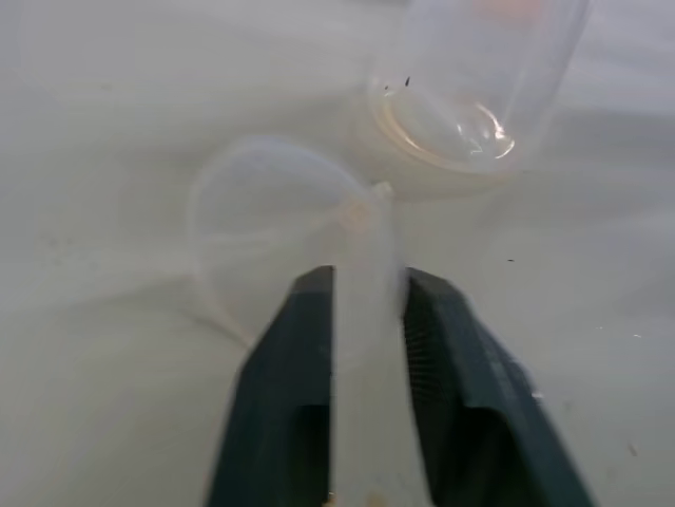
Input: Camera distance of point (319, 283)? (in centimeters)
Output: roughly 8.4 centimeters
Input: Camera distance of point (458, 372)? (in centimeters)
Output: roughly 6.5 centimeters
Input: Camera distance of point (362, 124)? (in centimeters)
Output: roughly 18.3 centimeters
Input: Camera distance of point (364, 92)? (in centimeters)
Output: roughly 19.7 centimeters
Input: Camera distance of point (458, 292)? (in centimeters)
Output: roughly 8.1 centimeters
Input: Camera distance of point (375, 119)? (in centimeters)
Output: roughly 18.7 centimeters
